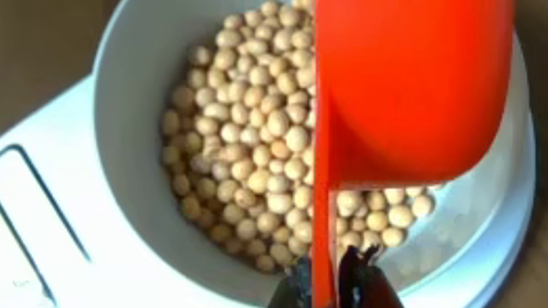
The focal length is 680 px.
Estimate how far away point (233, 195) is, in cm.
21.1
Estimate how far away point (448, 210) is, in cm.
20.7
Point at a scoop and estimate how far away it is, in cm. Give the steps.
Location: (415, 13)
Edges: (316, 72), (508, 73)
Size in pixels = √((508 - 316)² + (73 - 72)²) = 192 px
True size ≈ 2.8 cm
Depth = focal length × true size / size in pixels = 680 × 2.8 / 192 = 9.9 cm
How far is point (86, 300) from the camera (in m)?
0.23
